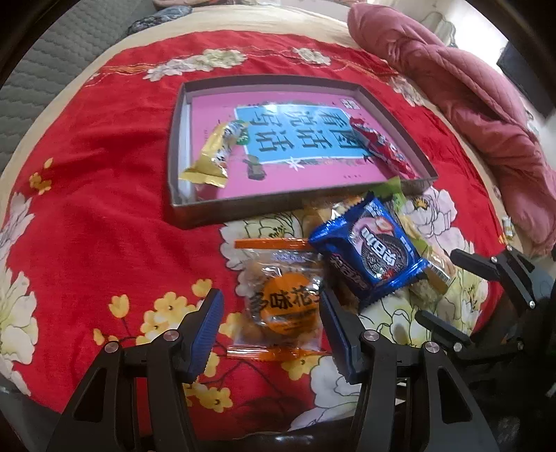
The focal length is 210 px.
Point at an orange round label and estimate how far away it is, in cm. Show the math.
Position in the image: (288, 305)
Edges: (286, 335), (293, 272)
Size in the image = sqrt((293 - 286)**2 + (335 - 272)**2) = 63 px
Real size ~ 4.2 cm
Distance = focal length * real size / size in the image = 210 * 4.2 / 63 = 14.0 cm
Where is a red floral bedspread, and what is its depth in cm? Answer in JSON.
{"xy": [95, 269], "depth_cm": 13.5}
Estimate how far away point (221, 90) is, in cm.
25.7
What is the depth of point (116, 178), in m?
0.181
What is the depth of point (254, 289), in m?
0.134
